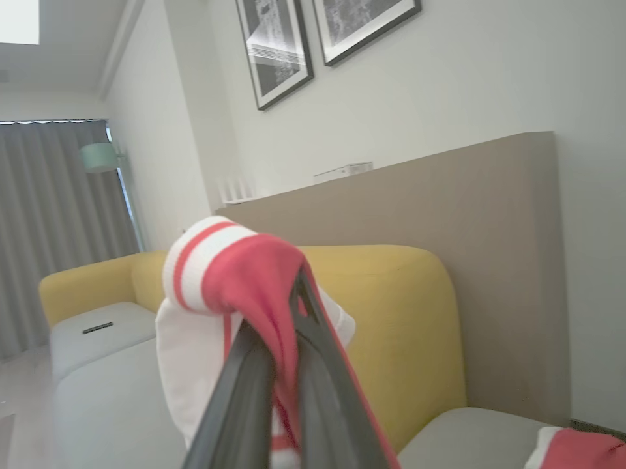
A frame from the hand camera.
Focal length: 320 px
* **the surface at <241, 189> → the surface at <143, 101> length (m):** 1.19
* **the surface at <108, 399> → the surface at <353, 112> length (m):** 1.36
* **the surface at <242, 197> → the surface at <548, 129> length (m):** 1.53
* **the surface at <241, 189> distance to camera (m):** 1.98
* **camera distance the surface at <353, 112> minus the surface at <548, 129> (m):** 0.46
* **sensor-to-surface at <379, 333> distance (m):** 0.69
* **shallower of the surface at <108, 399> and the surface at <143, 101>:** surface at <108, 399>
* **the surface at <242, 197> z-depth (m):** 1.99
